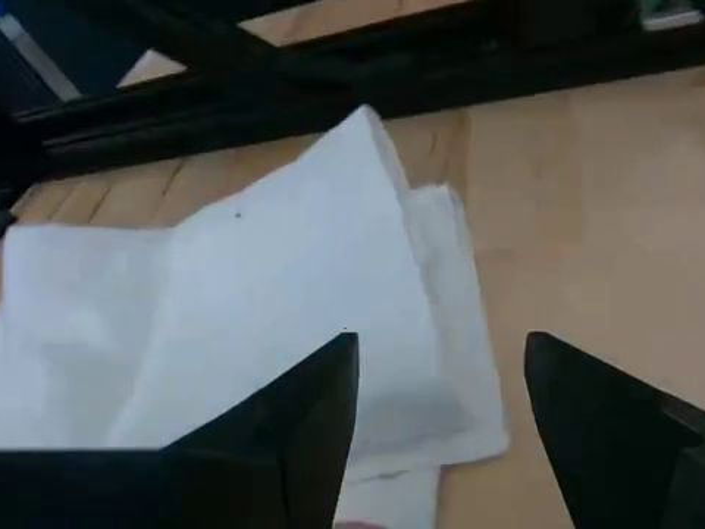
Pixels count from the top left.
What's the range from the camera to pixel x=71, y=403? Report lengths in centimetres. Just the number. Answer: 19.4
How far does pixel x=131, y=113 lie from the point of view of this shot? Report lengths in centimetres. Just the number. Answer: 33.5
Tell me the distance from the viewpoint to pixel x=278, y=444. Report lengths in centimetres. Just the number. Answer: 5.9
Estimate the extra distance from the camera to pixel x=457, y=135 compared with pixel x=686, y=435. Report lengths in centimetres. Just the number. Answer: 16.9
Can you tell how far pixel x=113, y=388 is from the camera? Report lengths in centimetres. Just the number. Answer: 19.7
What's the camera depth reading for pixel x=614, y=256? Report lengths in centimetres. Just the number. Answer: 15.5
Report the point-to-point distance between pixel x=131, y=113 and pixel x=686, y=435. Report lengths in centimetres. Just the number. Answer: 36.0
